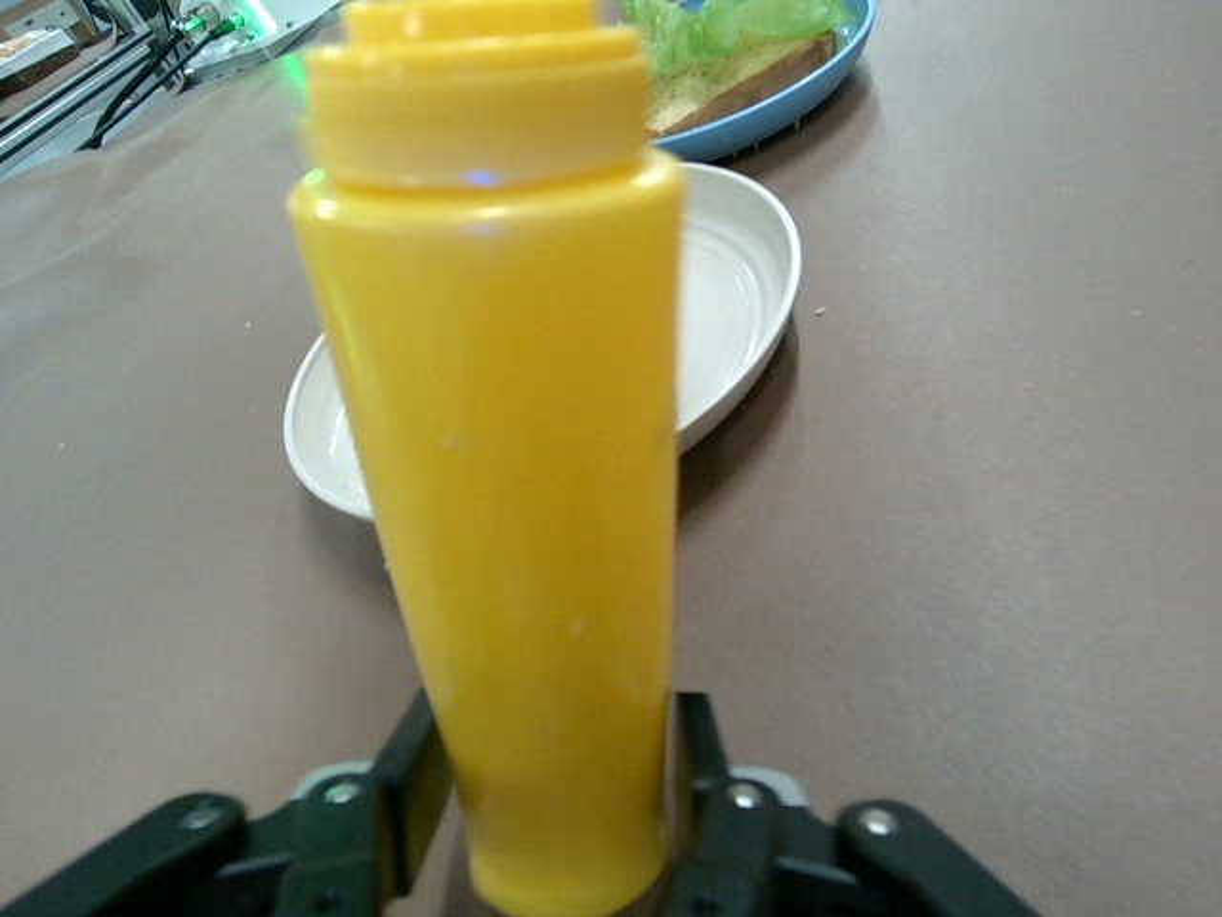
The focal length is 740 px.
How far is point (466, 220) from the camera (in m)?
0.07
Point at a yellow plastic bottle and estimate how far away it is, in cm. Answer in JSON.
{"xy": [485, 214], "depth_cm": 7.4}
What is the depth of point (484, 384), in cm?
8.1
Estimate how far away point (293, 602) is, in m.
0.25
